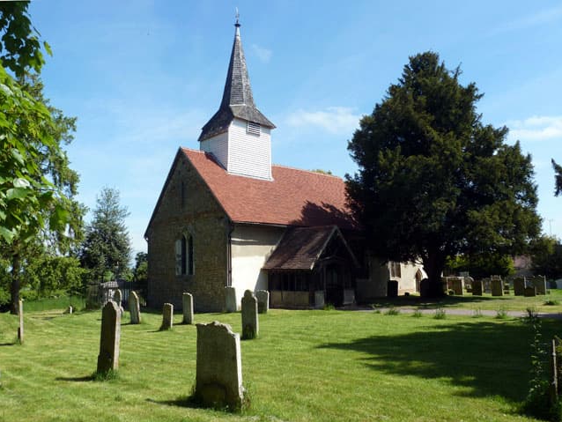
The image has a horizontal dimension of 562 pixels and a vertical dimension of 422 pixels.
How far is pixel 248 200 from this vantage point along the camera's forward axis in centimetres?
2694

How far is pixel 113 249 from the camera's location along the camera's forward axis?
46.9 metres

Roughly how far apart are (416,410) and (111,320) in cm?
607

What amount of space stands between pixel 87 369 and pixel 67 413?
12.0 ft

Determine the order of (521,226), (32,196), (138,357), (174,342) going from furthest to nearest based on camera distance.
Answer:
(521,226) → (174,342) → (138,357) → (32,196)

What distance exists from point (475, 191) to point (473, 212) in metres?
2.69

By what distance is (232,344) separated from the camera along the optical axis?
7.13m

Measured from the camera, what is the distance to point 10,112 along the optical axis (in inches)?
211

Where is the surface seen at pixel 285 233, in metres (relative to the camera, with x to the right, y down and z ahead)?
(0.28, 1.29, 27.28)

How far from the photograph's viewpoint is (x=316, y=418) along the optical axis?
6.16 meters

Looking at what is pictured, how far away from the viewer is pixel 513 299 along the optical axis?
88.7ft

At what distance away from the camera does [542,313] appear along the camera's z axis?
1856 centimetres

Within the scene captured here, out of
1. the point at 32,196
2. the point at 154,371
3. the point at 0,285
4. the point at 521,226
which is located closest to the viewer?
the point at 32,196

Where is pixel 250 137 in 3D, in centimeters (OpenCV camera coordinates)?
(-195, -469, 2983)

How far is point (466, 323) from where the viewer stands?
1561 cm

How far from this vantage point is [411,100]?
27.1 metres

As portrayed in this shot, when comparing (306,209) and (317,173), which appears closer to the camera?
(306,209)

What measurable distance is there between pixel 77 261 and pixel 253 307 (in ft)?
59.7

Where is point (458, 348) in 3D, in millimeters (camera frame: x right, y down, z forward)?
(4248, 3289, 11138)

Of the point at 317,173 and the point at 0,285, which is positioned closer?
the point at 0,285

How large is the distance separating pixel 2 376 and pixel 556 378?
10.1 m

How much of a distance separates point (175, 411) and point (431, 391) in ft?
13.1

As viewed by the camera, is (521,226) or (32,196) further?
(521,226)
